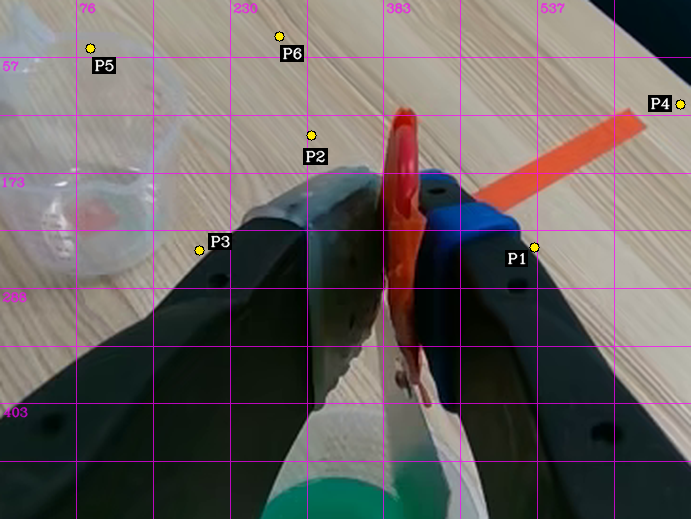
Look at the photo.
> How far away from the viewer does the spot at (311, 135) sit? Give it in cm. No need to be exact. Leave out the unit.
44
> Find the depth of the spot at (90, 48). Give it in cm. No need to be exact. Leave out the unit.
35
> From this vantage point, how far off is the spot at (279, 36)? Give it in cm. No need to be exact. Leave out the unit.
48
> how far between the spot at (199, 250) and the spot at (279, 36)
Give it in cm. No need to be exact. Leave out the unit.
17
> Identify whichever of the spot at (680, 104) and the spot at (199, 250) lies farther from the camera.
spot at (680, 104)
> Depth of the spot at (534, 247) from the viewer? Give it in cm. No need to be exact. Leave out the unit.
41
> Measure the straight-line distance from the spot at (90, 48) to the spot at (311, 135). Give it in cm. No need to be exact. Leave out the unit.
13
